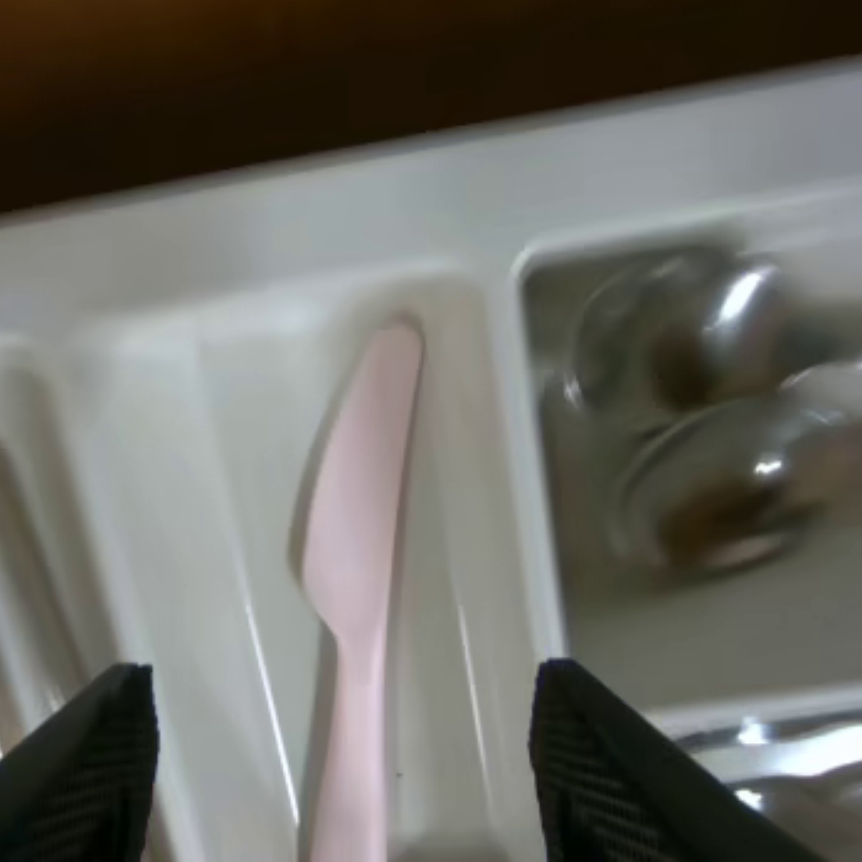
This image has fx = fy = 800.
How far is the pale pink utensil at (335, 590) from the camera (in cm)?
21.0
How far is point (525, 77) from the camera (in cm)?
17.8
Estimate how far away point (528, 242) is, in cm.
14.3
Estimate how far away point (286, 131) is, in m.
0.18
